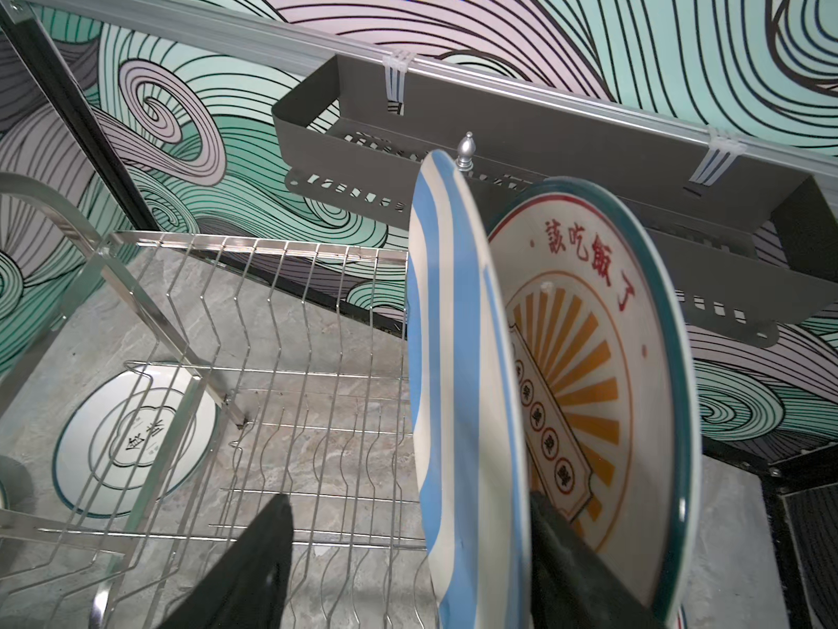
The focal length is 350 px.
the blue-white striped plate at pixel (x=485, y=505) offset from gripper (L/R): right 0.8 inches
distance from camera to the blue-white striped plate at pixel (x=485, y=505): 3.4 inches
